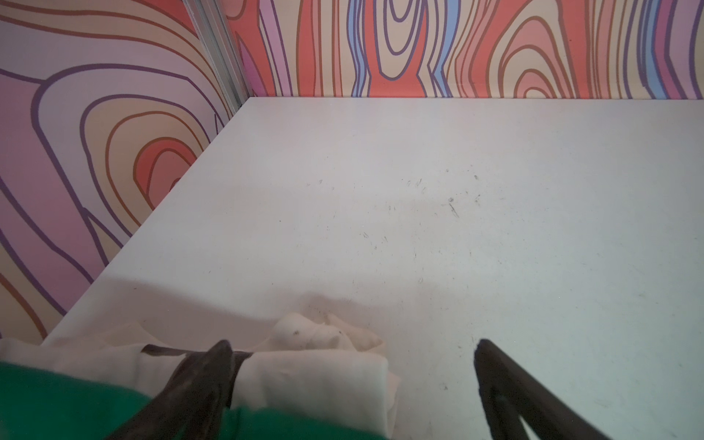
Could you check which is nearer to the camera, point (136, 208) or point (193, 255)? Tell me briefly.
Answer: Point (193, 255), I think.
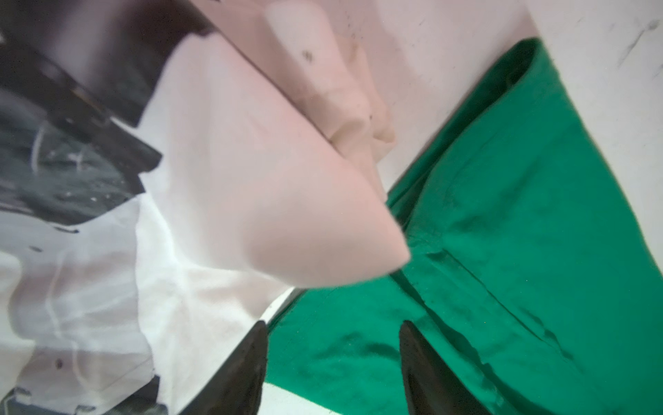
Could you check which is nearer to the camera, point (422, 166) or point (305, 82)? Tell me briefly.
Answer: Point (305, 82), I think.
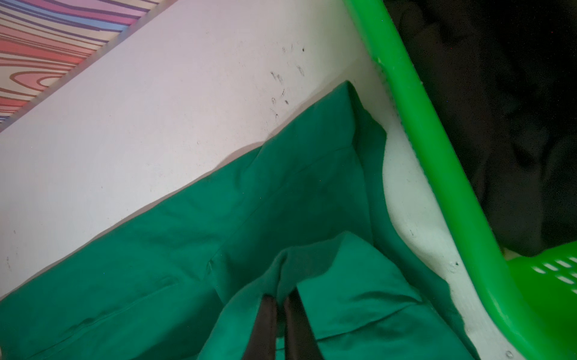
Could you check which is nearer to the camera, point (47, 46) or point (233, 193)? Tell me briefly.
Answer: Point (233, 193), I think.
